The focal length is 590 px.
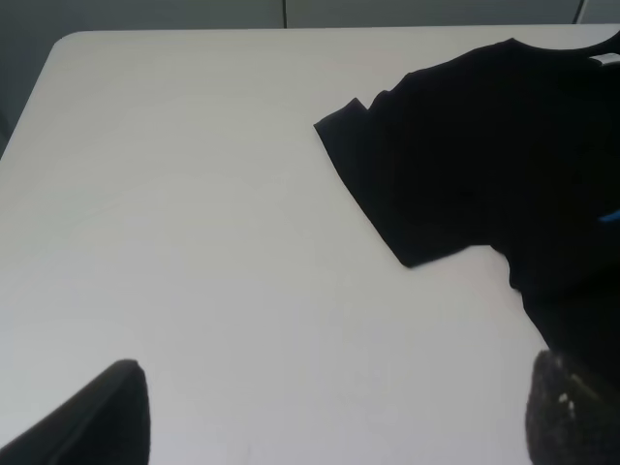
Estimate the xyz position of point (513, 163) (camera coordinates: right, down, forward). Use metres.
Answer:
(0.173, -0.056, 0.500)

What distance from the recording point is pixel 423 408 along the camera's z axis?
38.7 cm

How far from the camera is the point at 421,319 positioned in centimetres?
43.0

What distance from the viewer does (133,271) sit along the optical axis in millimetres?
459

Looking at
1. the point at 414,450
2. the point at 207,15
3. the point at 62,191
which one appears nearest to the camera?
the point at 414,450

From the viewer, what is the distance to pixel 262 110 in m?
0.583

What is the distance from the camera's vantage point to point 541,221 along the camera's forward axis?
18.59 inches

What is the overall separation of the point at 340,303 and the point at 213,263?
0.105 m

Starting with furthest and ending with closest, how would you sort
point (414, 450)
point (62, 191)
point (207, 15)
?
1. point (207, 15)
2. point (62, 191)
3. point (414, 450)

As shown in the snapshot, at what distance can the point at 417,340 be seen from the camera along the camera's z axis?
418 millimetres

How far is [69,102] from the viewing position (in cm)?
59.3

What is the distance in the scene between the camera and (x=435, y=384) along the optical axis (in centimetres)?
39.8

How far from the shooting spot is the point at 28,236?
0.482 m

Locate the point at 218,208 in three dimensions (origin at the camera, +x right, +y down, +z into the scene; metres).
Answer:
(-0.077, -0.017, 0.500)

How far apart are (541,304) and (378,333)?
122 millimetres

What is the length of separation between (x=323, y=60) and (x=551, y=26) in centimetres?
26.6

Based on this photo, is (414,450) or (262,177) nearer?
(414,450)

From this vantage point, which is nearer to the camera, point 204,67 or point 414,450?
point 414,450

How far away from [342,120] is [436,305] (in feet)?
0.714

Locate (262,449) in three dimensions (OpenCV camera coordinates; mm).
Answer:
(-29, 138, 370)

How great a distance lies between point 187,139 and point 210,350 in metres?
0.225

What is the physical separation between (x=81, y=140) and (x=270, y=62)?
212 mm
